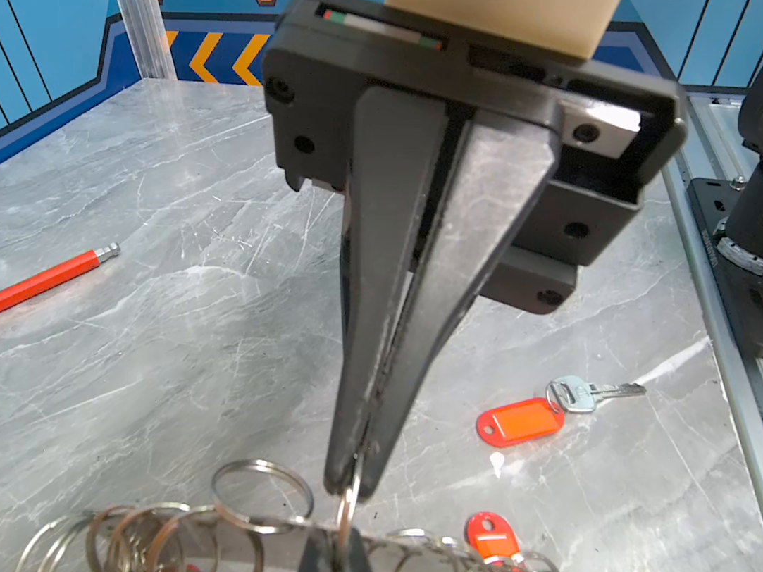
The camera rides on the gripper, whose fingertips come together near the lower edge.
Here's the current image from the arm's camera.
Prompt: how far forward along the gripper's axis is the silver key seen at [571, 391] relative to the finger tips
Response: Estimated 16.3 centimeters.

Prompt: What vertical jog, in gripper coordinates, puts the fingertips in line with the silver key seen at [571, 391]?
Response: Move 9.3 centimeters down.

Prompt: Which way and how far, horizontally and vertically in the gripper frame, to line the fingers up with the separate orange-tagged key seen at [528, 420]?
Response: Go 11.2 centimeters right and 9.7 centimeters down.

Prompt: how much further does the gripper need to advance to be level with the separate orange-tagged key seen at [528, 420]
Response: The separate orange-tagged key seen at [528, 420]: 14.4 centimeters.

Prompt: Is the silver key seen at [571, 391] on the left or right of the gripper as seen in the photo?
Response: Hmm, right.

